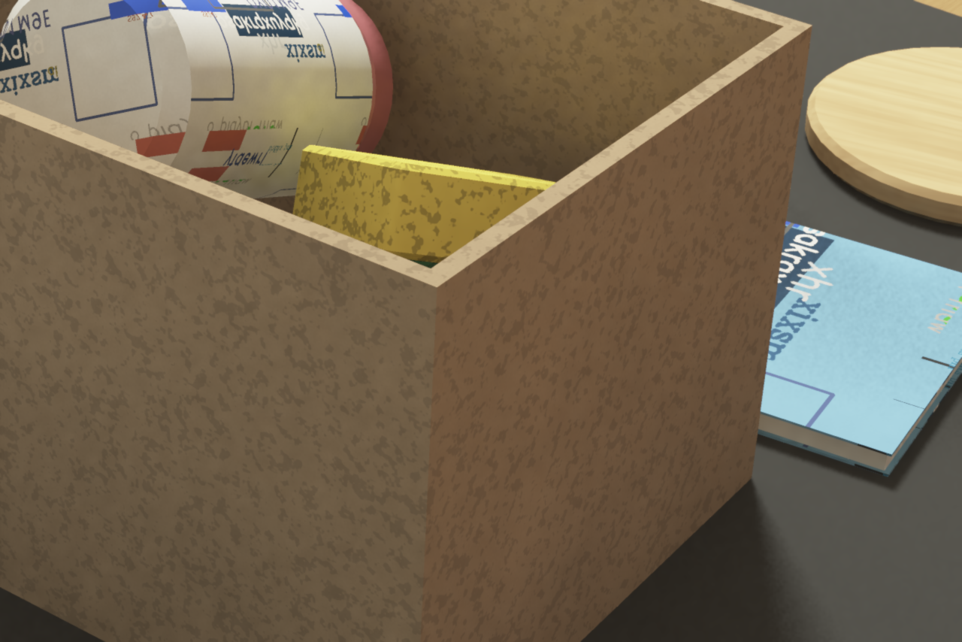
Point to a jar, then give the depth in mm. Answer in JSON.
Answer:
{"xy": [204, 80], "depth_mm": 692}

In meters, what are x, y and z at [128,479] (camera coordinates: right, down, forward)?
(-0.102, 0.046, 0.688)

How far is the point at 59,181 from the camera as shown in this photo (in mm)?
651

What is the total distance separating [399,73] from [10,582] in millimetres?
220

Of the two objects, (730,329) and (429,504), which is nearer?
(429,504)

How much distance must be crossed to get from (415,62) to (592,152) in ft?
0.241

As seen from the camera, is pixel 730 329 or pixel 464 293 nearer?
pixel 464 293

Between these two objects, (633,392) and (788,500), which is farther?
(788,500)

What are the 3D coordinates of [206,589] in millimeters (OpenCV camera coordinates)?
(-79, 77, 689)

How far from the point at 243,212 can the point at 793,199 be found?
42.3 cm

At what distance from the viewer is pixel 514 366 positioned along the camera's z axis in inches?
25.07

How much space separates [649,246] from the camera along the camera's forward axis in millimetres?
684

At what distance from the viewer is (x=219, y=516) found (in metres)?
0.672

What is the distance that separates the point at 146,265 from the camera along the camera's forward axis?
2.115 feet

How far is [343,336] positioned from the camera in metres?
0.612

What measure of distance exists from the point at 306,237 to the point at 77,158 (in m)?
0.078

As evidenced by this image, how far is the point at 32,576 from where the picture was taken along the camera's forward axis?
0.736m

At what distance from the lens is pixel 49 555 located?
2.383 ft
